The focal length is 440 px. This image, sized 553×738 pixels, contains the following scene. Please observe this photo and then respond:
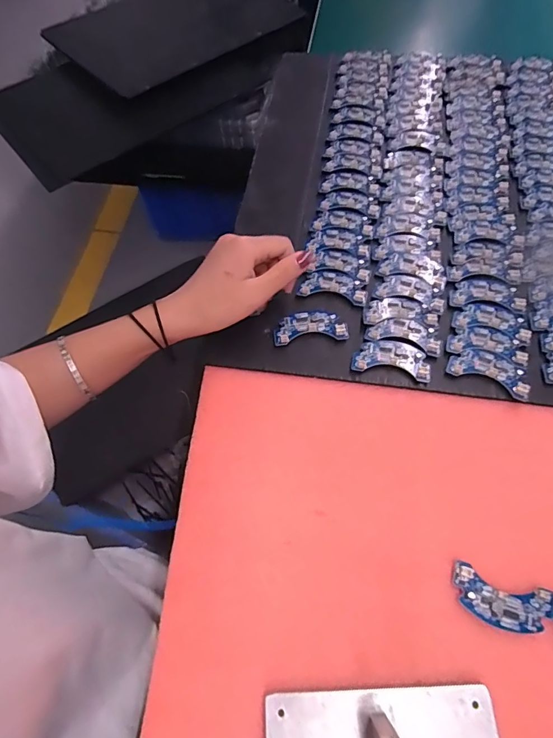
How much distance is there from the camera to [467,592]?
30.4 centimetres

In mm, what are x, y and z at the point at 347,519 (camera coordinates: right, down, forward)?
(54, 115, 338)

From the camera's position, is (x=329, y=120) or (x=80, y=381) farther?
(x=329, y=120)

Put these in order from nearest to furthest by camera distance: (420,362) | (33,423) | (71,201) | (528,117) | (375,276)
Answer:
1. (33,423)
2. (420,362)
3. (375,276)
4. (528,117)
5. (71,201)

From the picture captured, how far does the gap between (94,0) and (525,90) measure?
45.94 inches

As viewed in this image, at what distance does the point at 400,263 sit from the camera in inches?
16.89

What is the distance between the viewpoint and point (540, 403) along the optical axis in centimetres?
36.3

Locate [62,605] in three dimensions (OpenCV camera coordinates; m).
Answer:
(-0.163, 0.180, 0.338)

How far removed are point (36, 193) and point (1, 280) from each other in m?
0.361

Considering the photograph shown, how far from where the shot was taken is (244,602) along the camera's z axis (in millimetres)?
317

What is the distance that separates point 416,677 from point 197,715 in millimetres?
145

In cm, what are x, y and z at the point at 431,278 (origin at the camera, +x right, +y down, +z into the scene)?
(14.6, -8.5, 41.8)

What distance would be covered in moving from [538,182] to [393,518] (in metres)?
0.392

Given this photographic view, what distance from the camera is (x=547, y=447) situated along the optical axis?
0.352 meters

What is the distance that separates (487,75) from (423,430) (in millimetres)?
478

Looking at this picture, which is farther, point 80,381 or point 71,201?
point 71,201

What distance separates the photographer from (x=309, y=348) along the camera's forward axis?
395 millimetres

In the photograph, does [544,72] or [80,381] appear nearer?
[80,381]

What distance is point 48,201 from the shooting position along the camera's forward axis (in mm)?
1680

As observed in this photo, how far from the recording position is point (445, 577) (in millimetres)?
315

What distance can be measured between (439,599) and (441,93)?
55.9 centimetres

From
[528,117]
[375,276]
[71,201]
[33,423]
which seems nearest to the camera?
[33,423]

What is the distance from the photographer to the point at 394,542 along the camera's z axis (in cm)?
32.6
